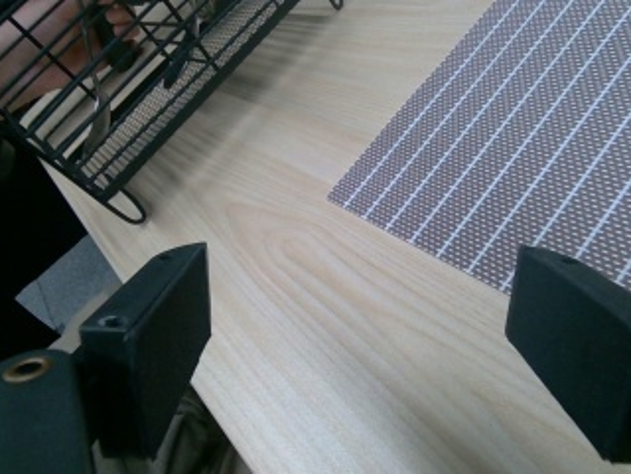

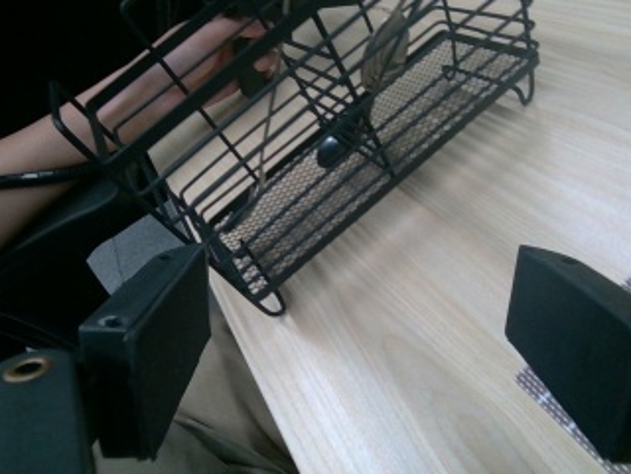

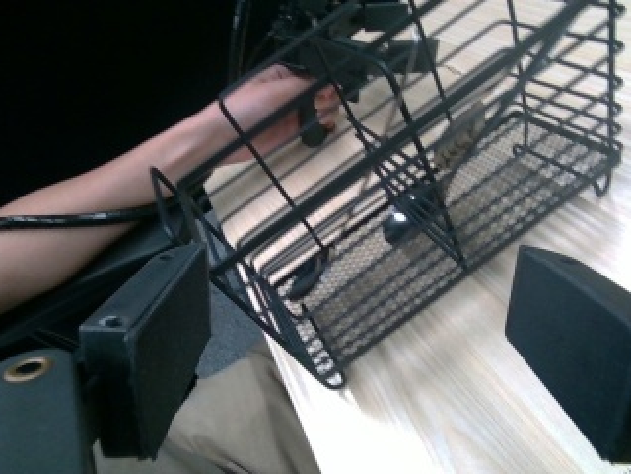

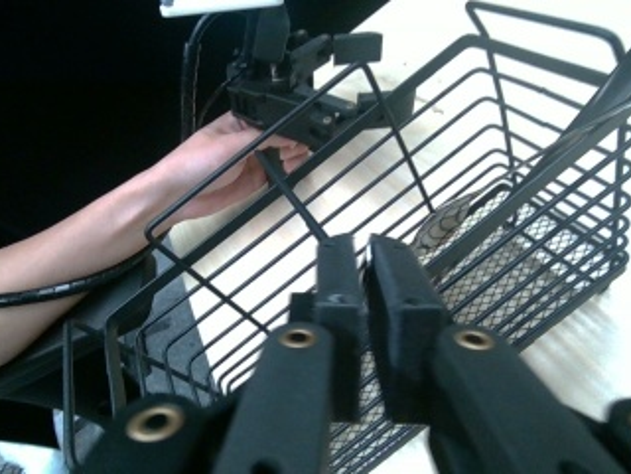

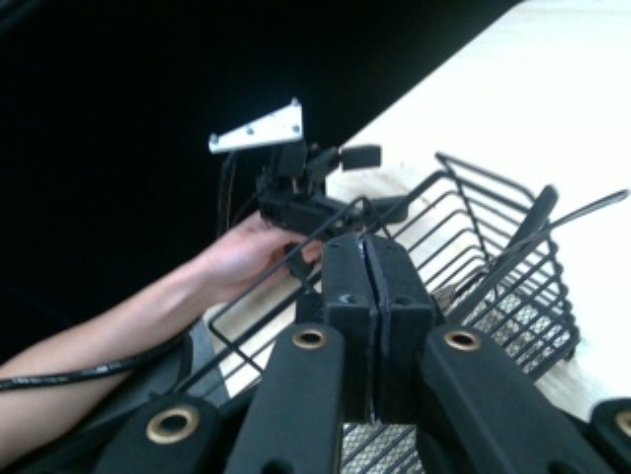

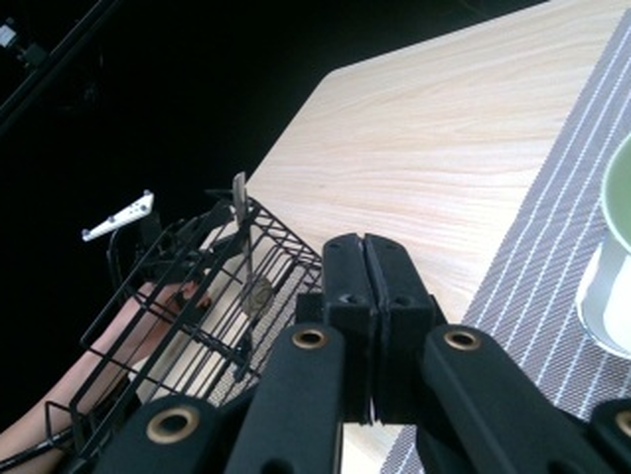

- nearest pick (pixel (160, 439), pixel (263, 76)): Pixel (160, 439)
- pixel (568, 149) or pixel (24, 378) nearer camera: Pixel (568, 149)
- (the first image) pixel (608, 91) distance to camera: 16 cm
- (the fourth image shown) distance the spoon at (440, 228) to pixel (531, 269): 7 cm
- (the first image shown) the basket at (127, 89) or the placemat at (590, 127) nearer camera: The placemat
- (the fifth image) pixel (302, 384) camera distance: 6 cm
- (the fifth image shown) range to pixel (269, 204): 36 cm
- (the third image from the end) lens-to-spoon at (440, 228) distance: 22 cm
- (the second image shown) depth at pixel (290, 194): 29 cm
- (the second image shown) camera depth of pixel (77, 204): 36 cm
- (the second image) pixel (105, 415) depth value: 7 cm
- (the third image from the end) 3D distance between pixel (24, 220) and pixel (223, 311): 101 cm
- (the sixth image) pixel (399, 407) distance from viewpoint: 8 cm
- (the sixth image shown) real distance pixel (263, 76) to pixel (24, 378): 110 cm
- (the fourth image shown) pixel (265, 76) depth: 29 cm
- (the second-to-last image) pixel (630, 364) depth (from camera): 25 cm
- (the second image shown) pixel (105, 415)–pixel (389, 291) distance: 17 cm
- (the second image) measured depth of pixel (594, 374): 7 cm
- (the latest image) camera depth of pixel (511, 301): 28 cm
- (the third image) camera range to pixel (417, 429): 22 cm
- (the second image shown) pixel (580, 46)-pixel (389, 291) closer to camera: Pixel (389, 291)
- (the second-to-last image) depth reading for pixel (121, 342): 39 cm
